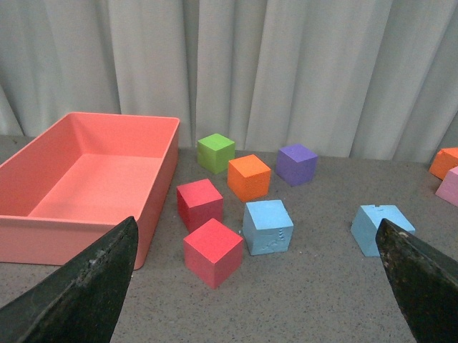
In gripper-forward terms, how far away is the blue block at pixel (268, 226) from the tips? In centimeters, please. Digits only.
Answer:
24.6
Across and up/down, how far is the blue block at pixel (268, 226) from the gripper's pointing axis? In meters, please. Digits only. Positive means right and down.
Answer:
(0.049, 0.204)
